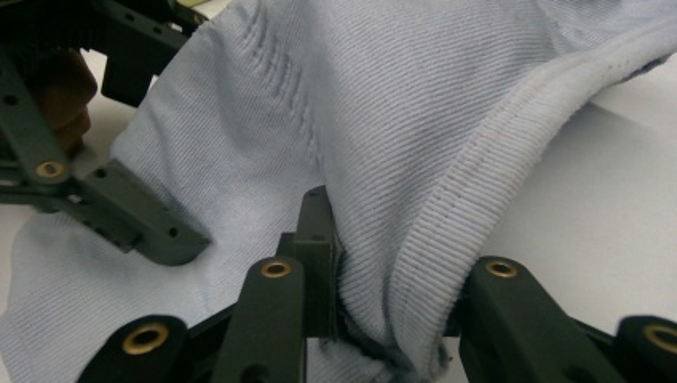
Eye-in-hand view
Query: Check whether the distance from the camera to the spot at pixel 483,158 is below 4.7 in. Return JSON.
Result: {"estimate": true}
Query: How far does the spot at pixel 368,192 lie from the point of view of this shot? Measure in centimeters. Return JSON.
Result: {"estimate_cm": 7.3}
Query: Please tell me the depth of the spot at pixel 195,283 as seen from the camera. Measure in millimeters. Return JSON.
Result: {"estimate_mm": 113}
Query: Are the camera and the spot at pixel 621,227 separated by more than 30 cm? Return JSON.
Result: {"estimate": false}
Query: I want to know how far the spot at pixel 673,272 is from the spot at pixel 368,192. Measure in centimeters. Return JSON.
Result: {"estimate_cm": 12.2}
